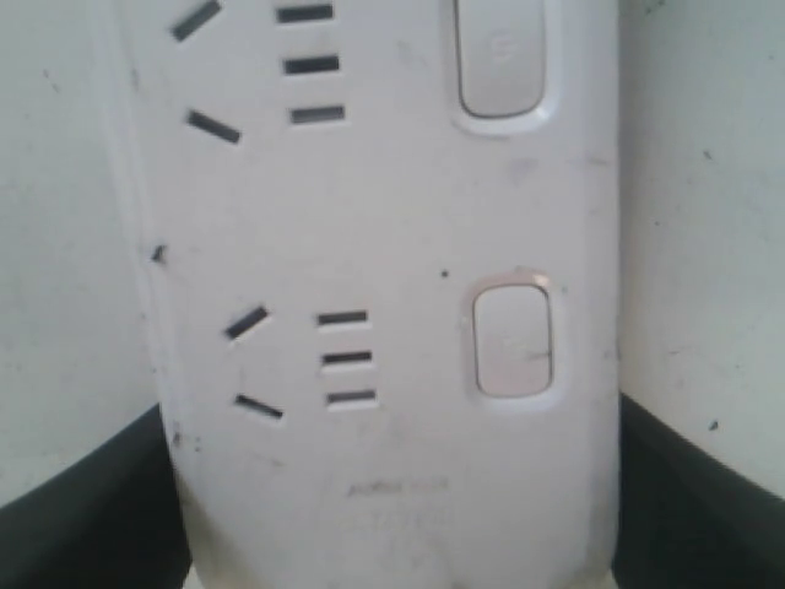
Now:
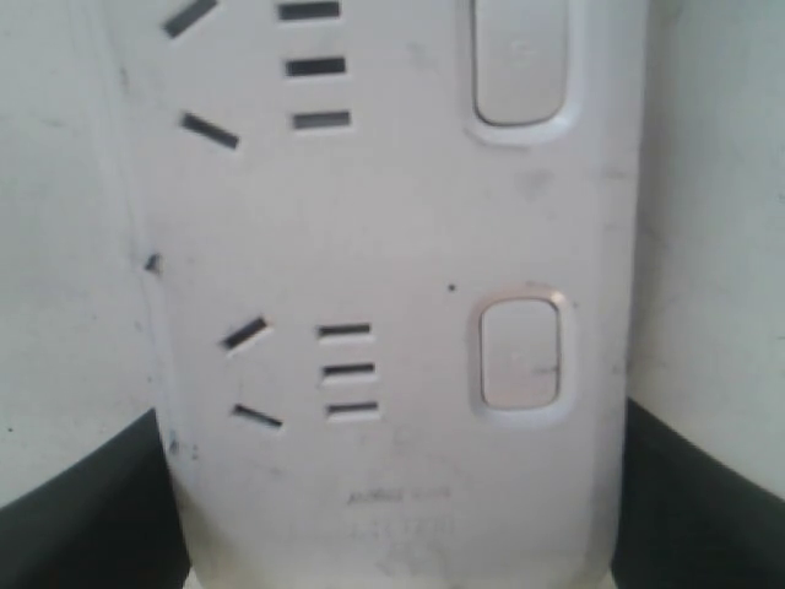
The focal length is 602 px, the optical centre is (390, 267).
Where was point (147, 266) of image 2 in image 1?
moved
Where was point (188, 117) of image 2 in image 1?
moved
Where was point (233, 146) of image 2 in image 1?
moved
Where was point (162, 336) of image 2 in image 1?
moved
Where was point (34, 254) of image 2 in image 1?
out of view
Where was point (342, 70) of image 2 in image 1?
moved
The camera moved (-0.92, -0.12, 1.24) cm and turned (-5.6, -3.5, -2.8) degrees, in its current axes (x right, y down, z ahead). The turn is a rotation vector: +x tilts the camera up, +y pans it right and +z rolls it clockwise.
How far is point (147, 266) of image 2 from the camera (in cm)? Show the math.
Same point in image 1: it moved, so can't triangulate
Depth ≈ 7.0 cm
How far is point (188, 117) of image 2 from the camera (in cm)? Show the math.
Same point in image 1: it moved, so can't triangulate
Depth ≈ 6.4 cm
